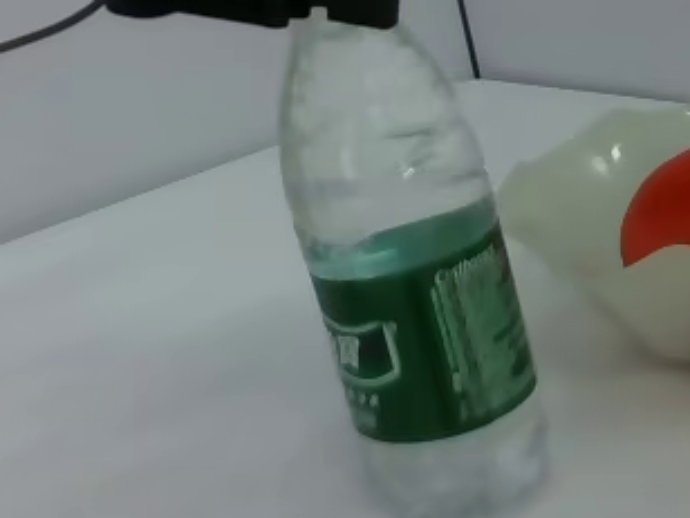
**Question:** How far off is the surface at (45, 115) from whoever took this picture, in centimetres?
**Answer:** Its depth is about 88.5 centimetres.

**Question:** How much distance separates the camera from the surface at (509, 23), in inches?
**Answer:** Approximately 37.2 inches.

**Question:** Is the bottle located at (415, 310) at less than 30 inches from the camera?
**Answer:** Yes.

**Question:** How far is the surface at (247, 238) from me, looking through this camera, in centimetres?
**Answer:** 75.1 centimetres or so.

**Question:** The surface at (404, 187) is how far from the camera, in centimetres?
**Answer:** Looks like 37.6 centimetres.

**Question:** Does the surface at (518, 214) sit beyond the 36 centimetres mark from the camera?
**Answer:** Yes.

